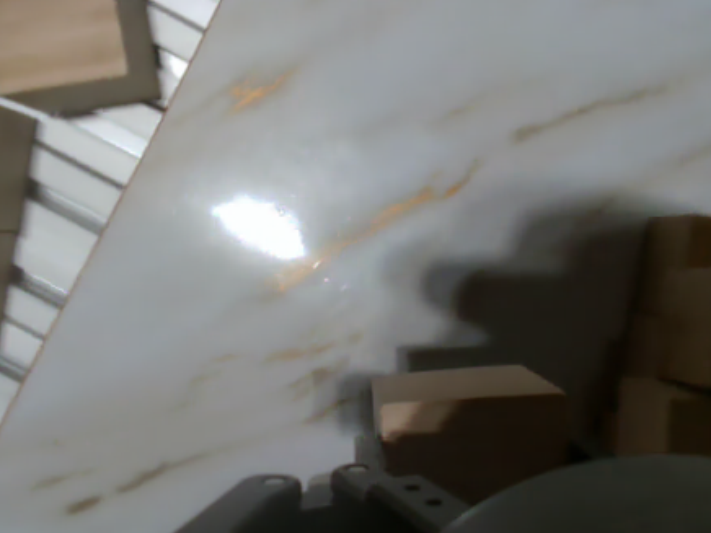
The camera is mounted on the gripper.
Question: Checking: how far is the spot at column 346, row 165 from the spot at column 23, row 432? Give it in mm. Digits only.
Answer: 225

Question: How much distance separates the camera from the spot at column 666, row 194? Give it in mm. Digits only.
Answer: 393

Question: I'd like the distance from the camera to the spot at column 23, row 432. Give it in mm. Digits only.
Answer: 395

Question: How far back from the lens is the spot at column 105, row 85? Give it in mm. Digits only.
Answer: 343

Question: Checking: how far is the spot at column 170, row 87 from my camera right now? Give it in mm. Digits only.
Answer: 390

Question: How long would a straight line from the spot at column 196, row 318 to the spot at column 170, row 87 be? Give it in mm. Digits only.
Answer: 123

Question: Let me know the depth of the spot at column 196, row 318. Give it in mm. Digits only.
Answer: 392

